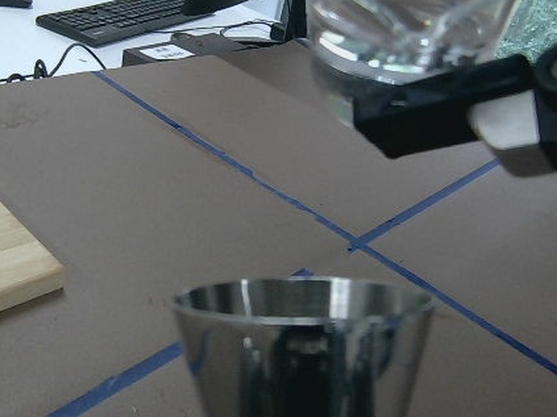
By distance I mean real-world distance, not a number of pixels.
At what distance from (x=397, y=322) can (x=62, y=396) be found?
28.6 centimetres

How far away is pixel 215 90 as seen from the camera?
30.22 inches

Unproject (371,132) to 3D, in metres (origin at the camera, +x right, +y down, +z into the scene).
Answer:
(0.021, -0.017, 0.138)

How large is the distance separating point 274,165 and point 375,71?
50.5cm

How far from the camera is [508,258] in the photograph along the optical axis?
58.2 centimetres

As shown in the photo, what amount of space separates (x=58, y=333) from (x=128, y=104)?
1.178 feet

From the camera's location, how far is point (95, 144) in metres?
0.581

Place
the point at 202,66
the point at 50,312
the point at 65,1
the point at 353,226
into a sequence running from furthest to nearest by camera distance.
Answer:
the point at 65,1 → the point at 202,66 → the point at 353,226 → the point at 50,312

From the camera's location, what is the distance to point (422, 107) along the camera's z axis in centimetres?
12.8

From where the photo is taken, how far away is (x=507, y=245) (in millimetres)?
603

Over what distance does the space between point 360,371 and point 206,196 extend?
456mm

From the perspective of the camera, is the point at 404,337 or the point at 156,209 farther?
the point at 156,209

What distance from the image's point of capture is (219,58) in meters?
0.871

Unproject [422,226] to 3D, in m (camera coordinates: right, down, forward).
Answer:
(0.137, 0.017, 0.594)

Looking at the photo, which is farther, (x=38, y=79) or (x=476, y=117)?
(x=38, y=79)

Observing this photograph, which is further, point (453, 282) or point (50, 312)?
point (453, 282)

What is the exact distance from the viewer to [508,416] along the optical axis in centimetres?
40.9

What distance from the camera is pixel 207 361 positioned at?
104 millimetres

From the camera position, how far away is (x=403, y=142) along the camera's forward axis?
0.138 m

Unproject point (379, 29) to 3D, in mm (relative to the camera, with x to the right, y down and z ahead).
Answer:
(20, -35, 121)

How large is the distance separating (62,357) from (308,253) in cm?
22.2

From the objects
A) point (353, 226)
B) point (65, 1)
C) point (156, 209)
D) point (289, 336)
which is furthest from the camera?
point (65, 1)

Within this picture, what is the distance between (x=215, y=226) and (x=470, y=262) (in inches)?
9.16
